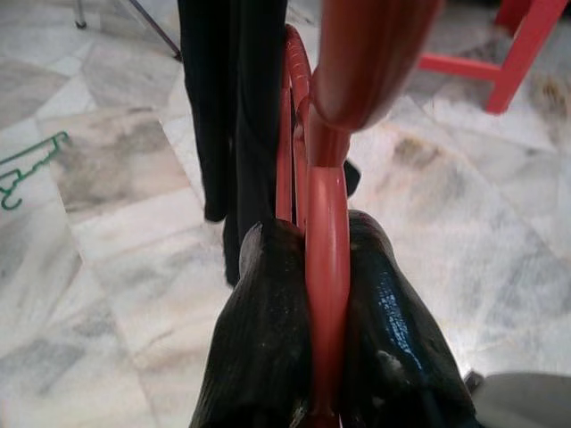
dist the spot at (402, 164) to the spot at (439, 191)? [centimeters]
11 centimeters
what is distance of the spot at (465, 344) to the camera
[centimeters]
75 centimeters
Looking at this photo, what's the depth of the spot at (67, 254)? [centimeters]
86 centimeters
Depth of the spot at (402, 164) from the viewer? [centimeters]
93 centimeters
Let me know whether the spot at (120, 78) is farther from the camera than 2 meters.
No
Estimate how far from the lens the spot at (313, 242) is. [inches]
3 inches
